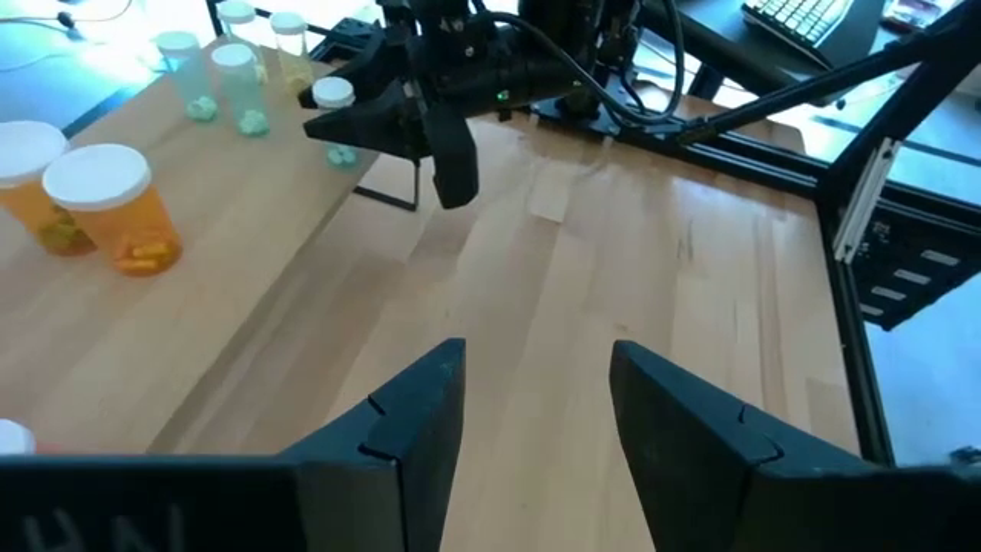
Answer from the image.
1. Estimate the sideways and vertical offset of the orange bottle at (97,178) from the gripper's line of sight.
21.0 cm to the left, 2.0 cm up
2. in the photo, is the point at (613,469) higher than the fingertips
no
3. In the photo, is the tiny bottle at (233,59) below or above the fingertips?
above
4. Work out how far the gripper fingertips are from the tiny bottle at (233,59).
32.9 cm
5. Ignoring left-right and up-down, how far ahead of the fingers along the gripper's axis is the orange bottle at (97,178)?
15.1 cm
